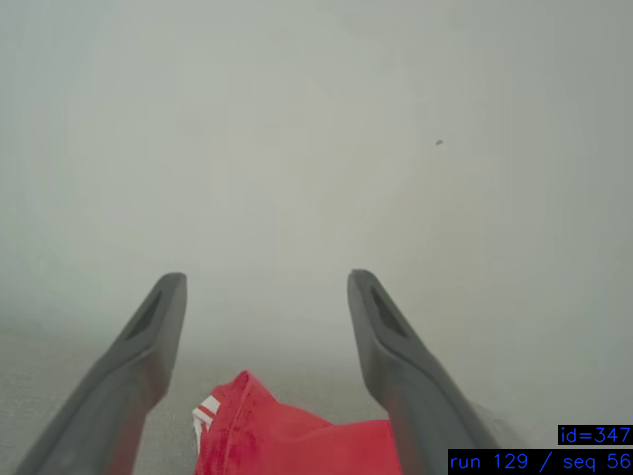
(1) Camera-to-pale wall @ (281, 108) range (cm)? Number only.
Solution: 38.8
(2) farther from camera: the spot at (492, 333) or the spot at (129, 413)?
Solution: spot at (492, 333)
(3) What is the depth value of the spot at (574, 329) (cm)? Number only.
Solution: 50.4
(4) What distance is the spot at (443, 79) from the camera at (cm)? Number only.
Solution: 39.2
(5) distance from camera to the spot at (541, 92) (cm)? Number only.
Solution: 40.4
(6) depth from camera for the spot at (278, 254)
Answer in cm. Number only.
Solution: 43.8
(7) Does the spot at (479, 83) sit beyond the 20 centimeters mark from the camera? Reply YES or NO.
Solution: YES
